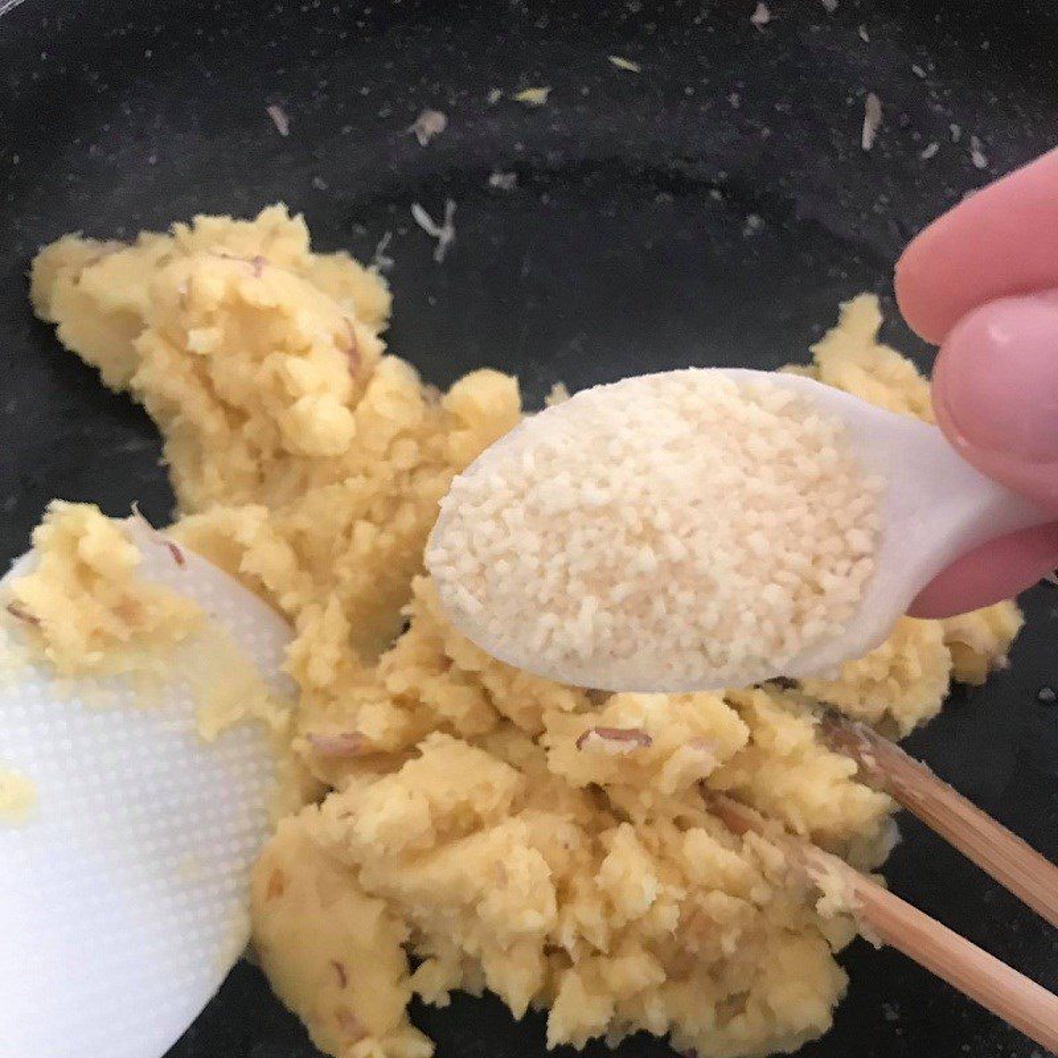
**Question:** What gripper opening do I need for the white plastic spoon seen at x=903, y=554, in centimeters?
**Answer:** about 2.9 centimeters

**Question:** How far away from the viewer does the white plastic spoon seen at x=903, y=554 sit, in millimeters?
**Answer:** about 160 millimeters

